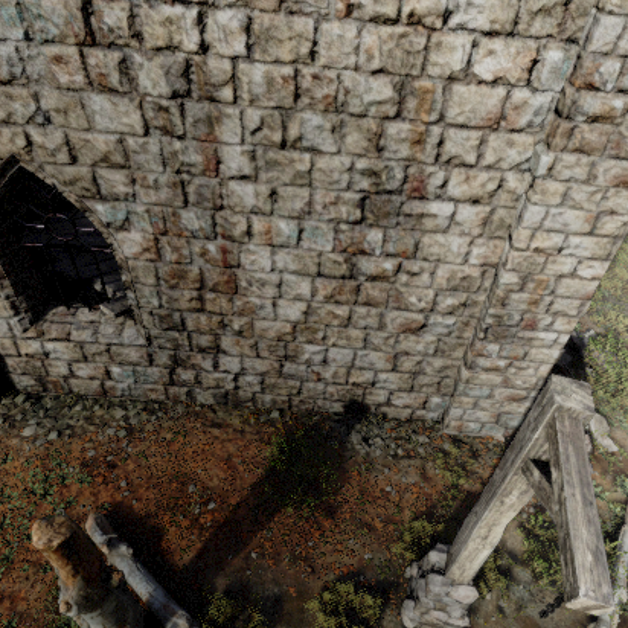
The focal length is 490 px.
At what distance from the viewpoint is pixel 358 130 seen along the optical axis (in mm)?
5459

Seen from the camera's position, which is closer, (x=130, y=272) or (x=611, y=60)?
(x=611, y=60)

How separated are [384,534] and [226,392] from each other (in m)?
3.65

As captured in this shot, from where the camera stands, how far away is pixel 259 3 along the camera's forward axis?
4683 millimetres

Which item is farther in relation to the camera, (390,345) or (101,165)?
(390,345)

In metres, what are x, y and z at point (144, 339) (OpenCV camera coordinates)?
(-2.82, 0.40, 8.34)

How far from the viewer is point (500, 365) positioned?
24.6ft

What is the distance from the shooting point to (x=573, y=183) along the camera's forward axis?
534 cm

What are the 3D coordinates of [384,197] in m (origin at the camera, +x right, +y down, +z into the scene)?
(0.90, -1.47, 6.02)

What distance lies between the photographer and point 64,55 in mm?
5210

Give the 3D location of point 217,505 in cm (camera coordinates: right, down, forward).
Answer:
(-151, 301, 794)

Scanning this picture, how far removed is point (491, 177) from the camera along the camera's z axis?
569 centimetres

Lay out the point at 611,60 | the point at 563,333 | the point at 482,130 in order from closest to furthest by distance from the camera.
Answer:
the point at 611,60, the point at 482,130, the point at 563,333

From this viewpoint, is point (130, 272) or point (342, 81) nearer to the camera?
point (342, 81)

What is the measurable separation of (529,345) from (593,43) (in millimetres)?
4128

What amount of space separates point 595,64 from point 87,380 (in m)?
9.01

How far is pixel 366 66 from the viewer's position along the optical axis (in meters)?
4.98

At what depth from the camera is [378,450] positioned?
28.1 ft

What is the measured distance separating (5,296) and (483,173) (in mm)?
7303

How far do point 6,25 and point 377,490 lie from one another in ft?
25.6

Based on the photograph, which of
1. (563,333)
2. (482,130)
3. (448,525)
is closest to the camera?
(482,130)

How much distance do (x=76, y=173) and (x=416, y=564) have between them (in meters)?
6.90

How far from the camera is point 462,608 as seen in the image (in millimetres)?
6136
